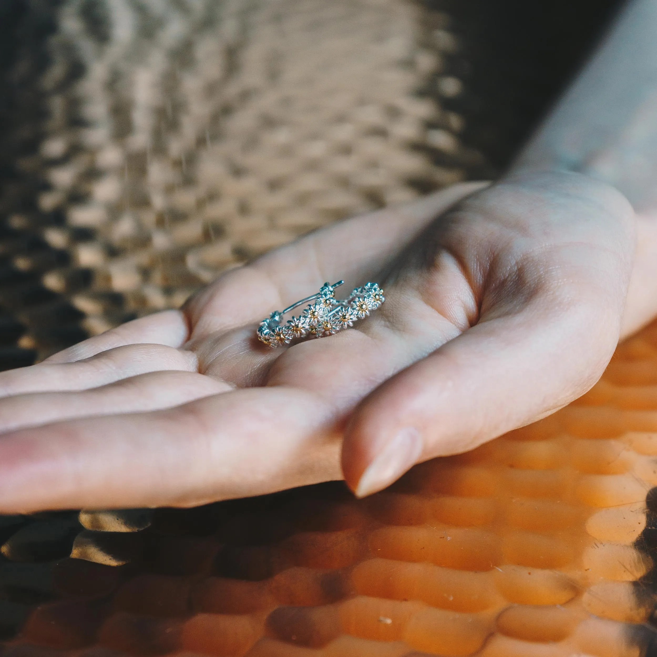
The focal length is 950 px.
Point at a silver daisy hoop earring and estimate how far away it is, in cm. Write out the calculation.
Location: (320, 314)
Endpoints: (258, 335), (381, 293)
Size in pixels = sqrt((381 - 258)^2 + (335 - 293)^2) = 130 px
Physical size: about 2.0 cm
Depth = focal length * physical size / size in pixels = 950 * 2.0 / 130 = 14.6 cm
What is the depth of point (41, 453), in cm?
9.6
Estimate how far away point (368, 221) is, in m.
0.17
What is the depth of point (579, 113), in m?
0.19
